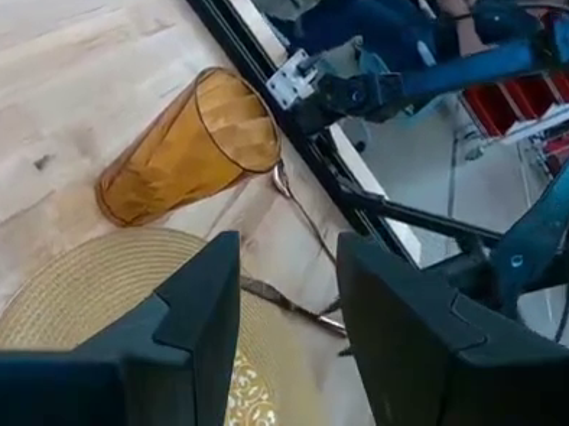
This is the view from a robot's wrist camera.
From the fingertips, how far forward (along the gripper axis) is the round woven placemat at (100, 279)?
Around 24.0 cm to go.
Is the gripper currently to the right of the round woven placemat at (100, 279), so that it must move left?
yep
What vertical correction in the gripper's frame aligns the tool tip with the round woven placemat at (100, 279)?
Move the gripper 16.4 cm down.
